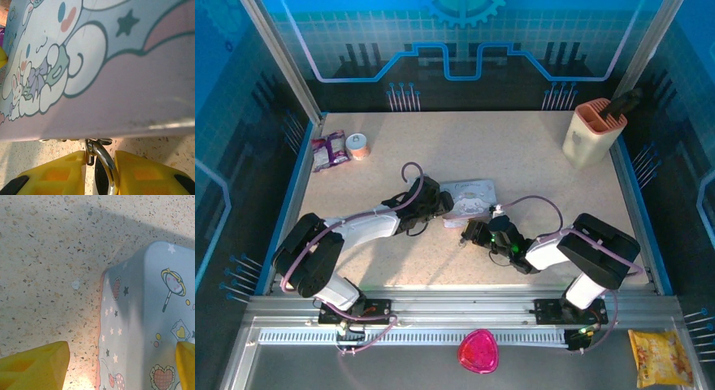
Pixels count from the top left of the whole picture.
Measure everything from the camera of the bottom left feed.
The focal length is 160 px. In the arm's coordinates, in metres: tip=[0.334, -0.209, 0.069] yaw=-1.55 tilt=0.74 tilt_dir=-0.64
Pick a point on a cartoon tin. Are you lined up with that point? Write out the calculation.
Cartoon tin: at (151, 300)
Going straight down, the gripper lands at: (121, 350)
Offset right in the picture ≈ 0.009 m
Offset up in the picture ≈ 0.029 m
Picture right, in the arm's axes = (cos(yaw), sin(yaw)) = (cos(-1.55), sin(-1.55)) = (0.021, -1.000)
Picture up, in the arm's axes = (-sin(yaw), cos(yaw)) = (1.000, 0.021)
Move = offset right * picture right + offset up * picture up = 0.009 * (0.021, -1.000) + 0.029 * (1.000, 0.021) = (0.029, -0.008) m
Goal = tip + move = (0.334, -0.209) + (0.029, -0.008) = (0.363, -0.217) m
Length of the move = sqrt(0.029^2 + (-0.008)^2) = 0.030 m
Lined up (within 0.02 m)? 0.030 >= 0.02, so no
